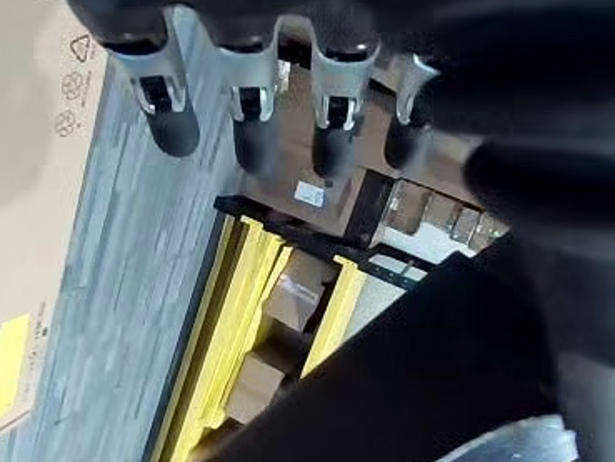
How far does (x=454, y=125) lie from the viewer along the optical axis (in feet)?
0.21

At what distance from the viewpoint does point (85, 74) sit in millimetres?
385

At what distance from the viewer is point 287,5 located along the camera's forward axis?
8.6 cm

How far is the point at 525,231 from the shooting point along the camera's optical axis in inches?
2.45

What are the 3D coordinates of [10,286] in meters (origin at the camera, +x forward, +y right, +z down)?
(0.409, -0.232, 0.044)

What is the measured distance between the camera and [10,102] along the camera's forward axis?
0.33m

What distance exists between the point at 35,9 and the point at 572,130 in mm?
344

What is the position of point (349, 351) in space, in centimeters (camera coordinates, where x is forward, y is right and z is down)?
(11.6, 0.9, 2.7)

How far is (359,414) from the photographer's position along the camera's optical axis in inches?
4.20

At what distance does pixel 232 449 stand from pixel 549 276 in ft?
0.26

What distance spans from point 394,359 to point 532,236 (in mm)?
57

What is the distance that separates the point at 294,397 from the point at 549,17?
3.45 inches

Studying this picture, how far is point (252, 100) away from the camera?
0.543ft

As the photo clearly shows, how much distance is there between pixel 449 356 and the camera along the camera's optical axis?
10.9cm

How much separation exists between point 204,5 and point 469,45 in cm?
5.0

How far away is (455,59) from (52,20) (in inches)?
13.44

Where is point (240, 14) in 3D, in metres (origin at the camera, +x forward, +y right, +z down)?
(0.092, -0.011, -0.036)

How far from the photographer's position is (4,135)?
1.122ft
